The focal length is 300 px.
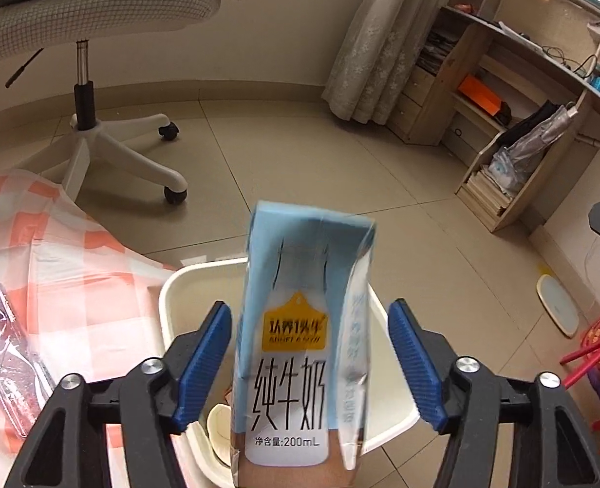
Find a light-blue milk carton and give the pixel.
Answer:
(301,347)

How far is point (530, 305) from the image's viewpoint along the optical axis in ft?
2.626

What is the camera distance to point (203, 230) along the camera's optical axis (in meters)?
0.669

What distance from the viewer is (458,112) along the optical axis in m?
1.381

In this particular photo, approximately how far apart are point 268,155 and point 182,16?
62.0 cm

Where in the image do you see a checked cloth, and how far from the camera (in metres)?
(72, 260), 0.251 metres

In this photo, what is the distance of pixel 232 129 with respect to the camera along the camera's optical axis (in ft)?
3.266

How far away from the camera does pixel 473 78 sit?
3.562 feet

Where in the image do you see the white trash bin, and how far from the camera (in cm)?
(168, 299), 26.4 cm

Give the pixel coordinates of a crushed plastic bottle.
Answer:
(5, 347)

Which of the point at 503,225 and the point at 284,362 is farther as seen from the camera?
the point at 503,225

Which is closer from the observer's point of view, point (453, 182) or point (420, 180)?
point (420, 180)

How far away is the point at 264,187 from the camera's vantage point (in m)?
0.827

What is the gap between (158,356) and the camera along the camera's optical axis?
0.228 metres

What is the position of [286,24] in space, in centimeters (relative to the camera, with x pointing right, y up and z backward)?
(-6.3, 90.1, -99.6)

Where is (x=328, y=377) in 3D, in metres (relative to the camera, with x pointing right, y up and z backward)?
(0.010, -0.047, -0.099)

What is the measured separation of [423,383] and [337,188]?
87.9cm

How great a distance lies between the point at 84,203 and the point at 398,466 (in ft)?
2.940

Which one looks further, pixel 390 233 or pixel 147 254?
pixel 390 233

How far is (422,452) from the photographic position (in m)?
0.444

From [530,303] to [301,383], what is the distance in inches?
42.45
